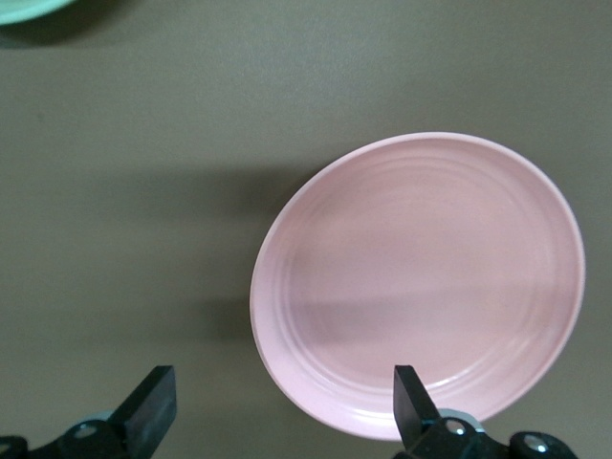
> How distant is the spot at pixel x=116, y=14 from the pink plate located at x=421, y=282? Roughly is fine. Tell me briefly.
Estimated: 229 millimetres.
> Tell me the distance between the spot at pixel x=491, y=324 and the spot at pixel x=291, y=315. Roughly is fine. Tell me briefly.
About 134 millimetres, straight-line.
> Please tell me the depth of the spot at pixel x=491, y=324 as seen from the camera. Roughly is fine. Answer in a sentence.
It's roughly 245 millimetres from the lens.
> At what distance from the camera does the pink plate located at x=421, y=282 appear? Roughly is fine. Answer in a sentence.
The depth is 237 millimetres.
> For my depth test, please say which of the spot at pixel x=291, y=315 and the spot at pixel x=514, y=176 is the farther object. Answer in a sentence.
The spot at pixel x=291, y=315 is farther.
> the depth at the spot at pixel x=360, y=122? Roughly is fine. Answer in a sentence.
Its depth is about 210 millimetres.
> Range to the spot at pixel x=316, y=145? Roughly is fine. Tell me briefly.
Roughly 212 millimetres.
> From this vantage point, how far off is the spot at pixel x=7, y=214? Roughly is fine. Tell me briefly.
About 214 millimetres.
